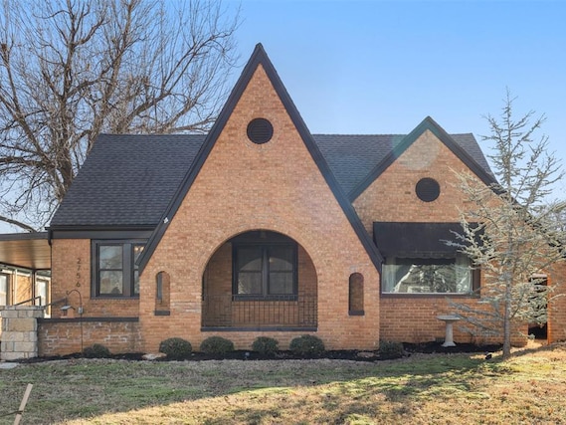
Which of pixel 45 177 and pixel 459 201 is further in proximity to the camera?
pixel 45 177

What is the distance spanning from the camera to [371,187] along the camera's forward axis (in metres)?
18.3

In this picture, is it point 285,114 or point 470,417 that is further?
point 285,114

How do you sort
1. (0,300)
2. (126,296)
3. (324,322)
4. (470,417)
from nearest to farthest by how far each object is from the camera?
(470,417) < (324,322) < (126,296) < (0,300)

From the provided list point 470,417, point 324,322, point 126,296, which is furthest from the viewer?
point 126,296

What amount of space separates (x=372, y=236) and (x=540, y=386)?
789 centimetres

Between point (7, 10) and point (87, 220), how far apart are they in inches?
590

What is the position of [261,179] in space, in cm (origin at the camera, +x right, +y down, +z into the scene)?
(-53, -80, 1627)

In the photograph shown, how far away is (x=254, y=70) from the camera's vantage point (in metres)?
16.3

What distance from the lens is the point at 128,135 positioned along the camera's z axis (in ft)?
75.0

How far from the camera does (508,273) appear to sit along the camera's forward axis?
13.8 meters

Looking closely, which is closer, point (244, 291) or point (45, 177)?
point (244, 291)

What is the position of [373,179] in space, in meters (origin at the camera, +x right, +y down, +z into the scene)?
(2.48, -0.90, 18.30)

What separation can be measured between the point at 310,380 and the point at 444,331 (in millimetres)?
6903

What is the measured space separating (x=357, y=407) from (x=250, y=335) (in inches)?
252

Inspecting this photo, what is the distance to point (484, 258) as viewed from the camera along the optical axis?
14.2 m

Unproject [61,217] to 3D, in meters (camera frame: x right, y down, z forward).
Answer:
(-6.18, 0.14, 18.69)

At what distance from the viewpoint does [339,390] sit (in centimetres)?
1086

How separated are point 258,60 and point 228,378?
789 cm

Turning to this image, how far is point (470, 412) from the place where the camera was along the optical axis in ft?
31.0

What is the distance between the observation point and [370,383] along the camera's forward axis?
450 inches

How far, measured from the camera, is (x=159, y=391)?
36.5 feet

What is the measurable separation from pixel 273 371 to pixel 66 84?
20809mm
